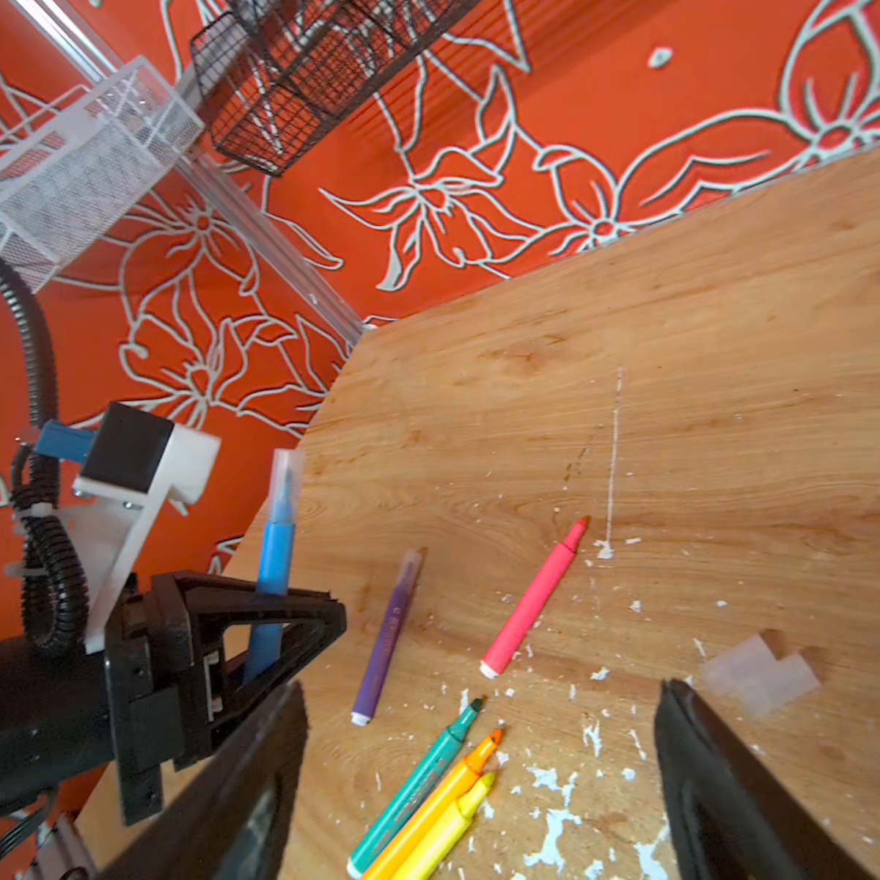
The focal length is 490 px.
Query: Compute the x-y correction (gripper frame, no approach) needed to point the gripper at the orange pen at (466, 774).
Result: It's 0.7 centimeters to the left and 22.6 centimeters down.
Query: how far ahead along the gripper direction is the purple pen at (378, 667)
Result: About 21.2 centimeters.
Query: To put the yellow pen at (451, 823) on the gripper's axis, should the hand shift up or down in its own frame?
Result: For pointing at the yellow pen at (451, 823), the required vertical shift in the gripper's frame is down.
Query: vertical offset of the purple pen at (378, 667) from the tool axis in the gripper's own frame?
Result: Go 25.5 centimeters down.
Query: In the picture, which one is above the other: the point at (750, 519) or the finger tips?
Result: In the picture, the point at (750, 519) is above the finger tips.
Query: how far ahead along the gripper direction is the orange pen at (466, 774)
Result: About 11.8 centimeters.
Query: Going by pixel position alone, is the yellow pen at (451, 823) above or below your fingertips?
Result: In the 2D image, the yellow pen at (451, 823) is below the fingertips.
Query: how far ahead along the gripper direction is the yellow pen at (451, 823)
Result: About 9.8 centimeters.
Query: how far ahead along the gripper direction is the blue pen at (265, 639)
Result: About 11.4 centimeters.
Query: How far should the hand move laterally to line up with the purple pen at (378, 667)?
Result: Estimate: 8.0 centimeters to the left.
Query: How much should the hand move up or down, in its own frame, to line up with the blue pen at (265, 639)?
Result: For the arm to point straight at the blue pen at (265, 639), its up/down shift in the gripper's own frame is 11.2 centimeters down.
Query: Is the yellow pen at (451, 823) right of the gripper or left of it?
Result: The answer is left.
